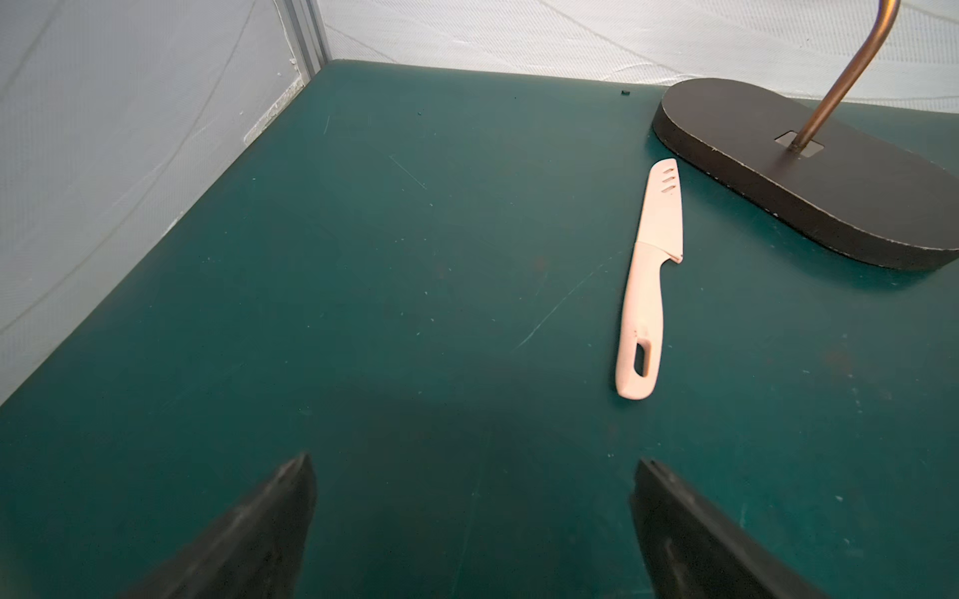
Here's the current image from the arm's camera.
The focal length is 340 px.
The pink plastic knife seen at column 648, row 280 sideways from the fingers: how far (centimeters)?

right by 10.4

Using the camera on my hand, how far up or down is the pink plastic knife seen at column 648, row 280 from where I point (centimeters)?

up by 0.3

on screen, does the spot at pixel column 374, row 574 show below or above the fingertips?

below

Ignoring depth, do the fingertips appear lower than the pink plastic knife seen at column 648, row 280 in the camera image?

yes

